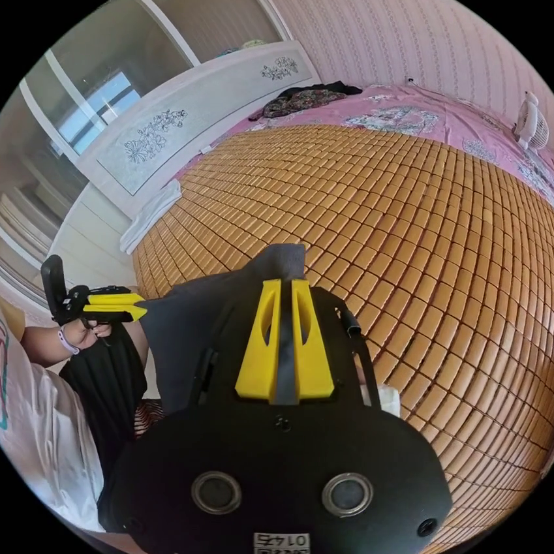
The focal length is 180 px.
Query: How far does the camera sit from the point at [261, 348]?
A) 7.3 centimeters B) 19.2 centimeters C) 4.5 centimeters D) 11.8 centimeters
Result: A
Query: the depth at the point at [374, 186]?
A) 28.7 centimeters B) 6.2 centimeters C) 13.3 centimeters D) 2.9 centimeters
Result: A
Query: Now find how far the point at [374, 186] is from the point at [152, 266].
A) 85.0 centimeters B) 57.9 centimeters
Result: B
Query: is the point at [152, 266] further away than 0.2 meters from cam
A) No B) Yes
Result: B
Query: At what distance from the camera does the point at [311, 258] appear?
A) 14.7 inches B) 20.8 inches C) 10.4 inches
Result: C
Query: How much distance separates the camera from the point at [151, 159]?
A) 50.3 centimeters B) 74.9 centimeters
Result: B
